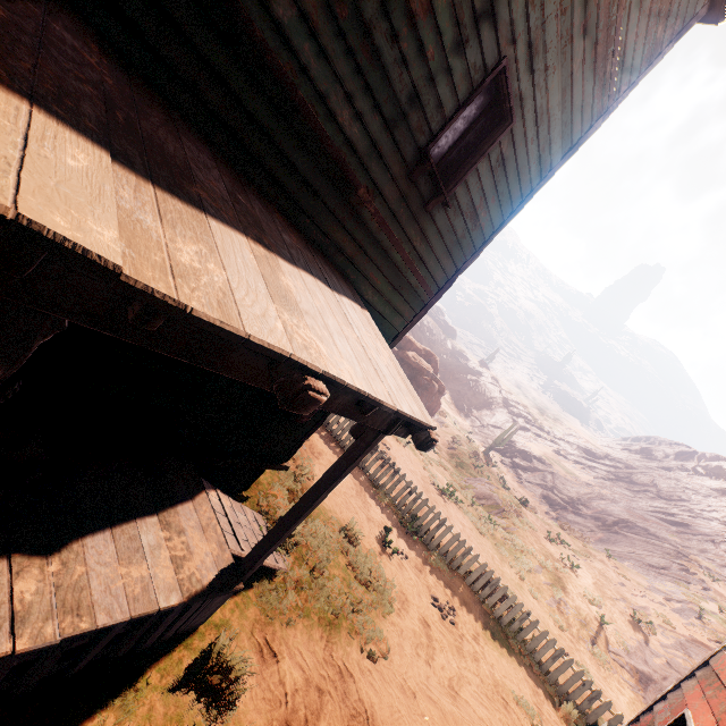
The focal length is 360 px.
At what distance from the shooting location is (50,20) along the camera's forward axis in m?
1.67

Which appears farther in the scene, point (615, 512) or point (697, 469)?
point (697, 469)

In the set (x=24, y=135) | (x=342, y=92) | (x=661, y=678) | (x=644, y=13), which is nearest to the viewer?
(x=24, y=135)

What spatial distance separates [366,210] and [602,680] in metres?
16.7

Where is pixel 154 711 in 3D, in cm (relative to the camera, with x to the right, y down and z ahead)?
(-192, 322, 335)

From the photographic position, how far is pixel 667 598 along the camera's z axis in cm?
1870

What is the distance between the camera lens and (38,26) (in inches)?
60.0

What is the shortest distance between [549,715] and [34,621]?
33.6 ft

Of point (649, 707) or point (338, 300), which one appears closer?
point (338, 300)

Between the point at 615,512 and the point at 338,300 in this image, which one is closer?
the point at 338,300

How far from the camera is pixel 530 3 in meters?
3.80

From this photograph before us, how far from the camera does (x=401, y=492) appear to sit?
456 inches

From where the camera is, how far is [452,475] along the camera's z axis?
71.5ft

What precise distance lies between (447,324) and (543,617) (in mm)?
57897

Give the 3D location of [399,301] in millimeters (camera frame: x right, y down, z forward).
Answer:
(581, -974, 5719)

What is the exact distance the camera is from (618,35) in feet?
15.9

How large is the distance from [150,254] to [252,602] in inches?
211

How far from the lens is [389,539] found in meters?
9.62

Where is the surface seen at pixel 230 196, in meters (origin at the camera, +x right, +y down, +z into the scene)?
(-0.87, -1.10, 2.40)

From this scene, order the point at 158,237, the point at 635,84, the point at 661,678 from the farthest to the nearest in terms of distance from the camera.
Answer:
the point at 661,678 → the point at 635,84 → the point at 158,237

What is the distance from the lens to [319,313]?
2.47 metres

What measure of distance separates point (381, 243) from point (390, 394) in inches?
103

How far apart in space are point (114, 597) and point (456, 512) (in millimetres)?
14768
